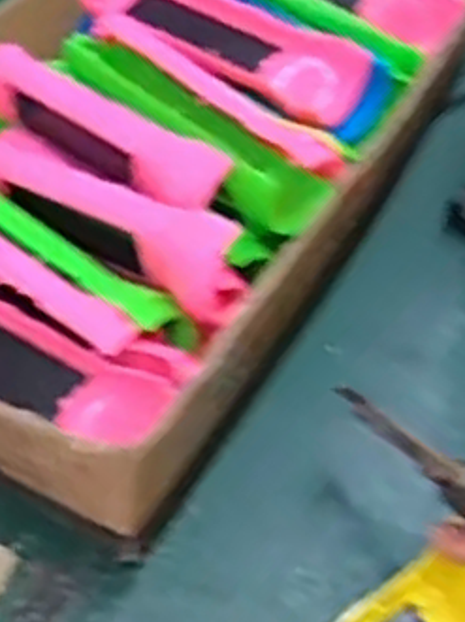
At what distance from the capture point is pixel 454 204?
0.621 meters

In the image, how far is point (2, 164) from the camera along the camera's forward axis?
0.542 m

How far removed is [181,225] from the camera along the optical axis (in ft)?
1.626

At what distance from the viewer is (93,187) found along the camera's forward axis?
1.695 ft

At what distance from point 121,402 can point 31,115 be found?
0.536 ft

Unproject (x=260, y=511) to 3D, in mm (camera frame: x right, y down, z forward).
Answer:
(11, 86, 525)

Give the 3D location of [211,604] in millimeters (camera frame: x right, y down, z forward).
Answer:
(-9, 117, 488)

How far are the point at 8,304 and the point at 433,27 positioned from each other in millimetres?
286

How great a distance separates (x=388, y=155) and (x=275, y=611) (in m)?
0.216

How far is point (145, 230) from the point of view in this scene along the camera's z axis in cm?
49.8

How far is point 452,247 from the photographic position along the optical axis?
0.615m

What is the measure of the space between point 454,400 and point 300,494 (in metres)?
0.089

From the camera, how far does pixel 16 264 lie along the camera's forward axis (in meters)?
0.505

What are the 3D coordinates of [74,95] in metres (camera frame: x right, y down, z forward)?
(-0.075, -0.103, 0.545)

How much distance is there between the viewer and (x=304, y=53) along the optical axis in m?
0.602

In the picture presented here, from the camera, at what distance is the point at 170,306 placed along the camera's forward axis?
0.494 m
